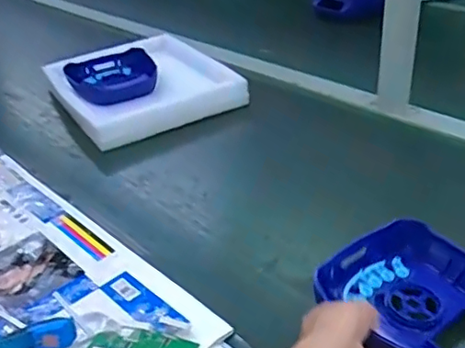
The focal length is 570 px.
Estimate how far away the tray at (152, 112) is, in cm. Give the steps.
Edge pixels: (72, 118), (228, 67)
Actual size ≈ 31.5 cm
Size in the image = √((228 - 72)² + (118 - 67)²) = 164 px
Distance from the camera = focal length × actual size / size in the image = 570 × 31.5 / 164 = 109.5 cm
